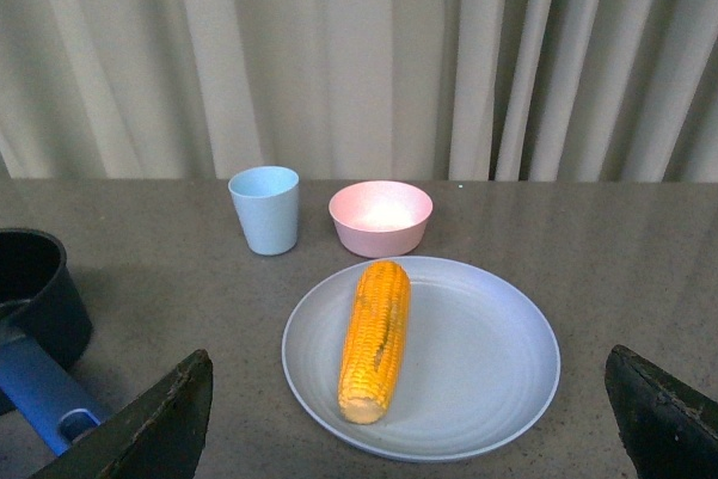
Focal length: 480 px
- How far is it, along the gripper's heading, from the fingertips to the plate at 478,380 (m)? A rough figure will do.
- Estimated 0.21 m.
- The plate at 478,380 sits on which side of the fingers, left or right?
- Looks like right.
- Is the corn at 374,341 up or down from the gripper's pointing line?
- In the gripper's own frame, pointing straight at the corn at 374,341 requires the gripper to move down.
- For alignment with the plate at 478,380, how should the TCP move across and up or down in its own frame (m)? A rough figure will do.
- Go 0.08 m to the right and 0.21 m down.
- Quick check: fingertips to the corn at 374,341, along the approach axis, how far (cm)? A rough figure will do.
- That'd be 21 cm.
